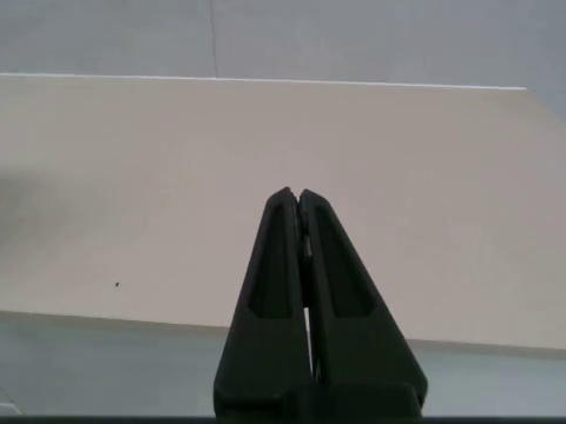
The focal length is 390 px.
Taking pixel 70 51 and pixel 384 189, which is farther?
pixel 70 51

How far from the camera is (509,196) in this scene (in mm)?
454

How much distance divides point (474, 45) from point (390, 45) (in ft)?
0.51

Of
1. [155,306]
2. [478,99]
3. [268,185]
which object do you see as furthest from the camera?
[478,99]

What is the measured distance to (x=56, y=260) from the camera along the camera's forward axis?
370mm

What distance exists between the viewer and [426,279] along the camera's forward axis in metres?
0.36

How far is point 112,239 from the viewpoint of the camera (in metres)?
0.39

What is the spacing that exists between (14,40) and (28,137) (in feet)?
1.16

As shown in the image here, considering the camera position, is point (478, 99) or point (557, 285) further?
point (478, 99)

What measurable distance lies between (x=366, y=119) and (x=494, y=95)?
260mm

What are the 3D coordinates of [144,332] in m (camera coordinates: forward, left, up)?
(0.338, 0.124, -0.108)

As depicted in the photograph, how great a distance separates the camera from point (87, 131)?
1.823 feet

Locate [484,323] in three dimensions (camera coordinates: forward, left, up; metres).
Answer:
(0.336, -0.173, -0.096)

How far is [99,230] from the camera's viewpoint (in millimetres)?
402

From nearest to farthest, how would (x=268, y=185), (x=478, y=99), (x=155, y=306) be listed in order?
(x=155, y=306) → (x=268, y=185) → (x=478, y=99)

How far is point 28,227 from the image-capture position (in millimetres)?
403

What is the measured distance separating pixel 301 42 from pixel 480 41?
336 mm

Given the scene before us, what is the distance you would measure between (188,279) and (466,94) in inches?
22.93

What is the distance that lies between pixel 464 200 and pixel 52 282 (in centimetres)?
44.0

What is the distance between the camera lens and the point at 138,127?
567 mm

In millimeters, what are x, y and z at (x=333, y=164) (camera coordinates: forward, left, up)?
(498, -63, 61)

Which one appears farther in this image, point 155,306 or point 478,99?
point 478,99

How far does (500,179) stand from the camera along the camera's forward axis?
47.9 cm
